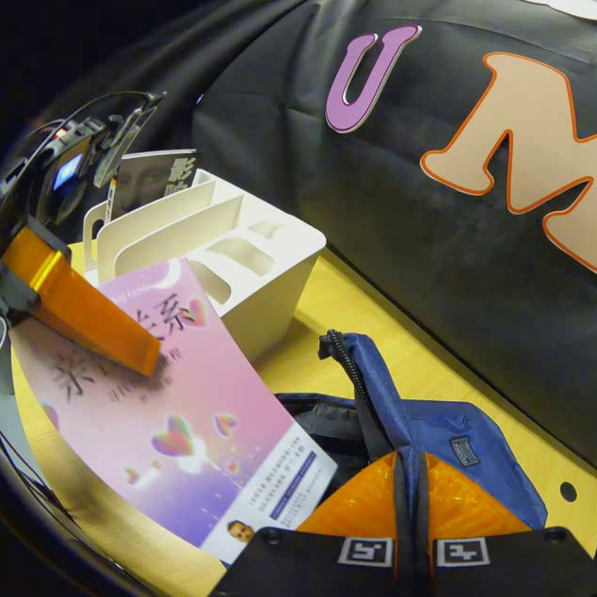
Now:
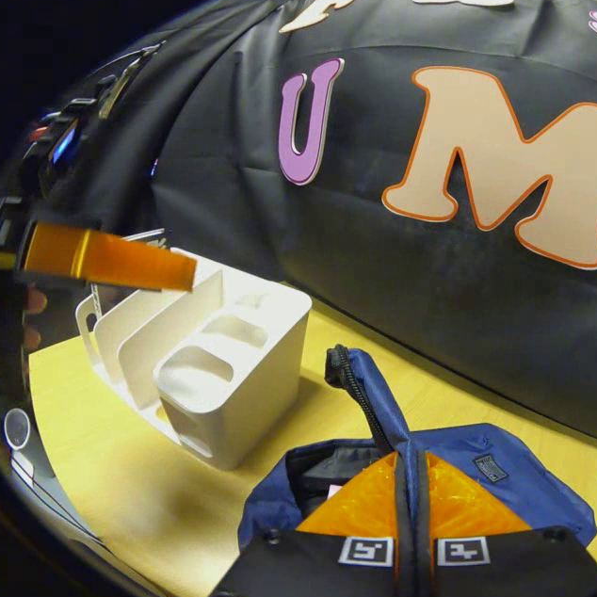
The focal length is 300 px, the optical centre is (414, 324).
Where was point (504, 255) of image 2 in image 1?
[525, 241]
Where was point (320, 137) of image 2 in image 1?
[375, 93]
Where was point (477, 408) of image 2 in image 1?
[459, 386]
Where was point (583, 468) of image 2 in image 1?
[545, 470]
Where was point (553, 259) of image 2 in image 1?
[572, 257]
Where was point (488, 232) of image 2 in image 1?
[516, 215]
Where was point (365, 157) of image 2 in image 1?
[414, 120]
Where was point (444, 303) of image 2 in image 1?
[453, 276]
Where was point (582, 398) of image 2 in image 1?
[560, 400]
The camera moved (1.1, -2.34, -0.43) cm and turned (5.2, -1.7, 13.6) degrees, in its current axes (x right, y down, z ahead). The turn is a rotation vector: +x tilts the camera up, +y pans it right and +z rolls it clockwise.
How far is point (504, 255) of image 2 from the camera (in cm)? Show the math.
Same point in image 1: (525, 241)
Lens distortion: too large to triangulate
Depth by eye ≈ 44.4 cm
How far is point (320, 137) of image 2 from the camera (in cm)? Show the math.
Same point in image 1: (375, 93)
Lens distortion: too large to triangulate
Depth by eye ≈ 41.1 cm
